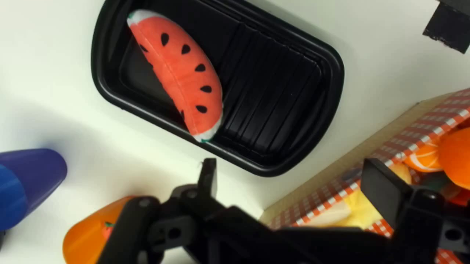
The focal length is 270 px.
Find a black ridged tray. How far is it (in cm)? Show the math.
Location: (273, 95)
Opposite edges: (100, 13), (328, 126)
Size in pixels = √((328 - 100)² + (126 - 13)²) = 254 px
Real size ≈ 25.9 cm
Depth = focal length × real size / size in pixels = 270 × 25.9 / 254 = 27.5 cm
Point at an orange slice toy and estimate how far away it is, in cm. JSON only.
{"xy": [423, 158], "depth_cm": 26.0}
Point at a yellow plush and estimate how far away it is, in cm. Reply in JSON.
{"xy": [361, 212], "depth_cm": 26.2}
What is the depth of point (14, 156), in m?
0.28
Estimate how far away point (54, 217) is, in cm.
35.7
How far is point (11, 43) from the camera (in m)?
0.31
